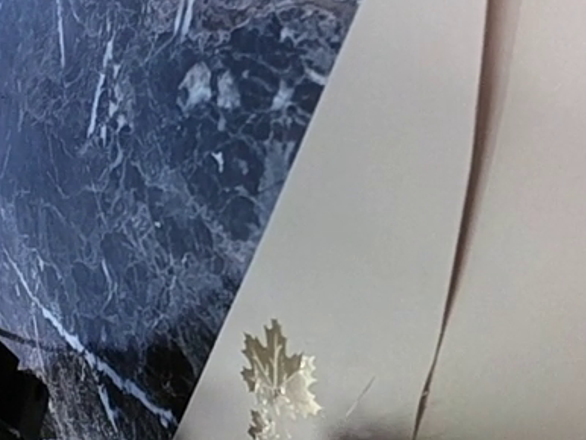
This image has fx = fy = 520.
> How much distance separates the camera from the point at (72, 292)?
The point at (72, 292) sits about 0.21 m away.
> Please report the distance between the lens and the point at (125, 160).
0.16 m, roughly.
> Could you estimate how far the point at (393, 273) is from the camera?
Around 0.08 m.
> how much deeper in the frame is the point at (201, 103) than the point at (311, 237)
About 0.03 m further away.
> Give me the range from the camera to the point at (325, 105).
It's about 0.09 m away.
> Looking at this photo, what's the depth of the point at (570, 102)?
Maybe 0.06 m.
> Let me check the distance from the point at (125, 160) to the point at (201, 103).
Roughly 0.05 m in a straight line.
